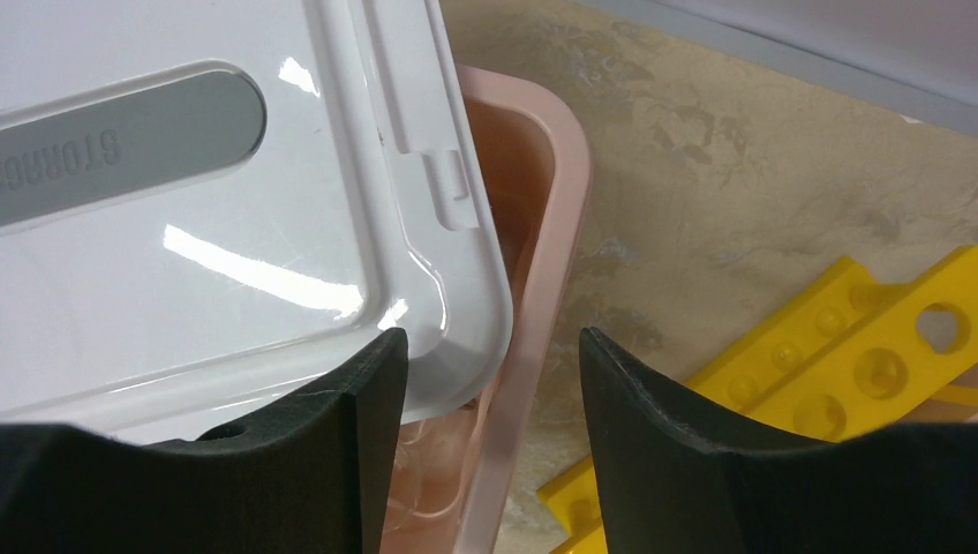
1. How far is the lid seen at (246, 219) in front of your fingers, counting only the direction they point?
about 3.3cm
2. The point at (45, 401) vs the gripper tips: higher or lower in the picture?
lower
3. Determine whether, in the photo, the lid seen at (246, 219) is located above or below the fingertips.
above
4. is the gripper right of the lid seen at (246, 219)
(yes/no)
yes
